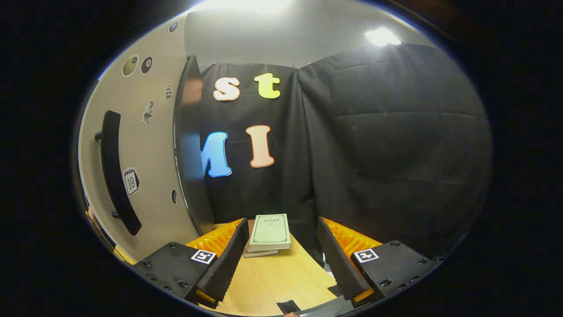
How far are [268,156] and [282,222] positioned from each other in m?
0.43

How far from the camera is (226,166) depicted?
0.75m

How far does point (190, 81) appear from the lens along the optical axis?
31.9cm

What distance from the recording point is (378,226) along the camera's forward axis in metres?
0.59

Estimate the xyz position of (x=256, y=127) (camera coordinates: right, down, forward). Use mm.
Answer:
(-151, -231, 794)

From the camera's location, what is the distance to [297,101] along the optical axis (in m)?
0.85

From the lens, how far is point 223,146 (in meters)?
0.74

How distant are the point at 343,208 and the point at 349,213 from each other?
53 mm

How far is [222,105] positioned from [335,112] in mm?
677

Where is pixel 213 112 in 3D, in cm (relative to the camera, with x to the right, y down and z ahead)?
(-41.1, -33.3, 72.2)

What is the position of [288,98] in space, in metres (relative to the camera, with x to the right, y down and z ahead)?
(0.040, -0.469, 0.840)

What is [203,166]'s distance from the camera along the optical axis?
70.9cm

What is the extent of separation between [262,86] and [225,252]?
96.5 centimetres

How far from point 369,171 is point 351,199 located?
22.4 cm

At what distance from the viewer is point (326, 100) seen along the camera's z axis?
29.64 inches

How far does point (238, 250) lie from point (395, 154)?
735 mm

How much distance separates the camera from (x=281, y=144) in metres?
0.86

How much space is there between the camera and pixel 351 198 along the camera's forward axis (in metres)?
0.74
